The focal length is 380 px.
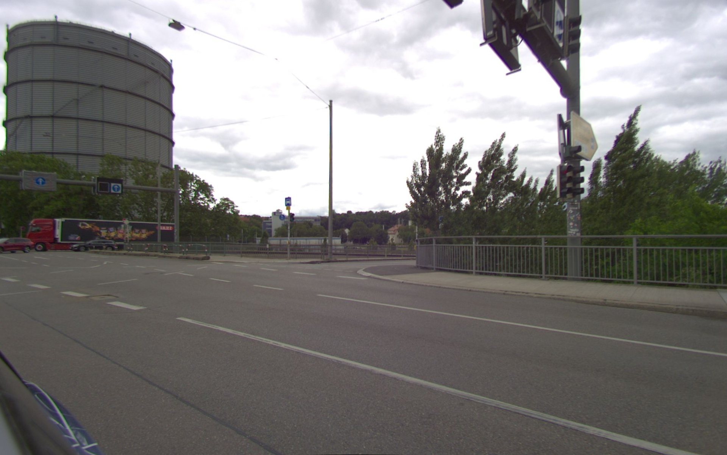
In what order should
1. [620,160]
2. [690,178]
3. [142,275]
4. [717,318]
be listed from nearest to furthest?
[717,318] → [142,275] → [620,160] → [690,178]

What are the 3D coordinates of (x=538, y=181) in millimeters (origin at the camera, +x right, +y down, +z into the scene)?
(12249, -2969, 25617)

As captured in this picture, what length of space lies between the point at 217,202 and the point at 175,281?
5643 centimetres

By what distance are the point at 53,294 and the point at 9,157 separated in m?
74.7

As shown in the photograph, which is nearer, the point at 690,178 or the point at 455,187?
the point at 455,187

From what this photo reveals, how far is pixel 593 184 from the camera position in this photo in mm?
20809

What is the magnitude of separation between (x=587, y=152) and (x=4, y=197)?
244 ft

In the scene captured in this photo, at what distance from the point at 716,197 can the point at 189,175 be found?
77.8 m

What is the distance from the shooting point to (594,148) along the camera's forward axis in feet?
39.7

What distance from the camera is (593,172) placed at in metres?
20.8

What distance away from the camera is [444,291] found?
1020 centimetres

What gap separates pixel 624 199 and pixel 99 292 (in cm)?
2326

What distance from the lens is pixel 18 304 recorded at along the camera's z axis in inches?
349

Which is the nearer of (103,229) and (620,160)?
(620,160)

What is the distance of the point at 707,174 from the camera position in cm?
5656

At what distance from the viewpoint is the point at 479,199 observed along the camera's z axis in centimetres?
2081

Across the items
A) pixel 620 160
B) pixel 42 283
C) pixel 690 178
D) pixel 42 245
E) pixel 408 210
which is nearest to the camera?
pixel 42 283

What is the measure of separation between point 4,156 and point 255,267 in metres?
70.5

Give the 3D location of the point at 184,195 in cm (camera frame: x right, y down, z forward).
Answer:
(-2823, -484, 6162)

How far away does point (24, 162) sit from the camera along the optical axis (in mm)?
65606

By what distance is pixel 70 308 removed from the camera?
26.8 feet

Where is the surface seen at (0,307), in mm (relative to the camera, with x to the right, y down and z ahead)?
(-8099, 1790, 8558)
